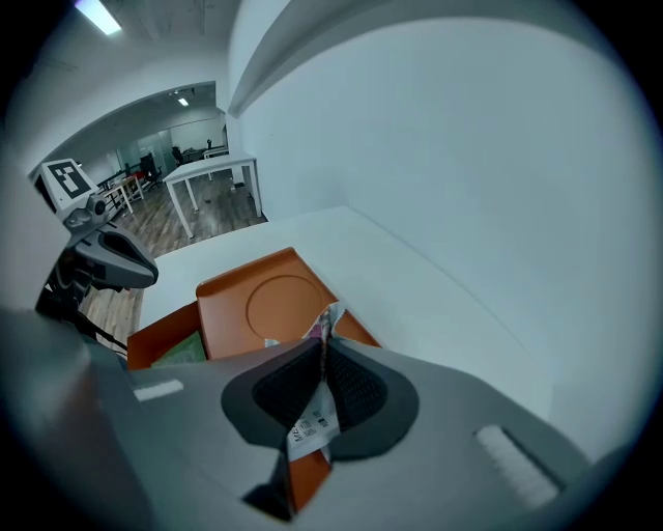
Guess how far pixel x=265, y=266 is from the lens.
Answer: 191mm
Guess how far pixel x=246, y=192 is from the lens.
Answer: 2525mm
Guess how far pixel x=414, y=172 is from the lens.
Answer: 308mm
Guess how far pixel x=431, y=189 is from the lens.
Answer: 291mm
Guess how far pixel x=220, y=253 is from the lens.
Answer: 307mm
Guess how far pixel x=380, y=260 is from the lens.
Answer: 334mm
